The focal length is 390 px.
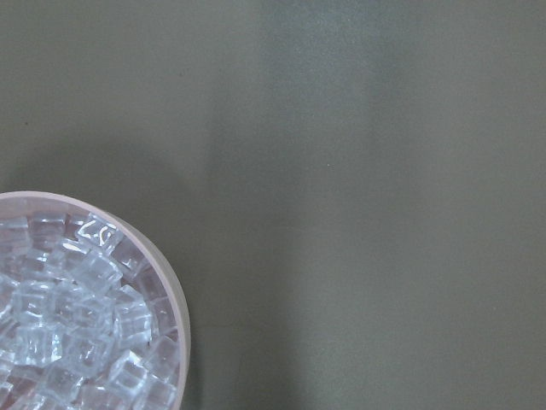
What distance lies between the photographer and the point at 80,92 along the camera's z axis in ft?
1.123

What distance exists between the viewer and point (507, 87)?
315mm

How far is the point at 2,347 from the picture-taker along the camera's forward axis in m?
0.282

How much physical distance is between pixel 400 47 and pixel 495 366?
0.268 m

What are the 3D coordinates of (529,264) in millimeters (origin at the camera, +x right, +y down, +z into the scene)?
(203, 48, 313)

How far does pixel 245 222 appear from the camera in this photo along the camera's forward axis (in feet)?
1.084

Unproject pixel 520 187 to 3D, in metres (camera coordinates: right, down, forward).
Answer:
(0.196, -0.013, 0.313)

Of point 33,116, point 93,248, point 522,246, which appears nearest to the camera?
point 93,248

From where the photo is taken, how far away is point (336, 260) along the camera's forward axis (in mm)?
324

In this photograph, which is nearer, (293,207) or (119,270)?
(119,270)

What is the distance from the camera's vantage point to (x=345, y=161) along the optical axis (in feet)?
1.063

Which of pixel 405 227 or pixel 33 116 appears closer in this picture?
pixel 405 227

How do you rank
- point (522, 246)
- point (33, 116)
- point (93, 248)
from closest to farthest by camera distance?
point (93, 248), point (522, 246), point (33, 116)

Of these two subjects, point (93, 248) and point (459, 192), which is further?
point (459, 192)

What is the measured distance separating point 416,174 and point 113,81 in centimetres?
26.8

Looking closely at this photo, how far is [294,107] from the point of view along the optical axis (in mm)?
328

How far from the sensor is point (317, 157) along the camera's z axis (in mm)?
326

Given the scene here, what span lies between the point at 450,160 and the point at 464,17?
0.381ft

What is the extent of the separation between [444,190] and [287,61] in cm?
16.6

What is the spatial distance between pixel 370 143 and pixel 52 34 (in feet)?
0.957

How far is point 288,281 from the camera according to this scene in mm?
327

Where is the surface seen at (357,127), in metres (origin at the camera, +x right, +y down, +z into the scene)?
(0.068, -0.062, 0.324)

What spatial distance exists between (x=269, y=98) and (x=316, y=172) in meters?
0.073
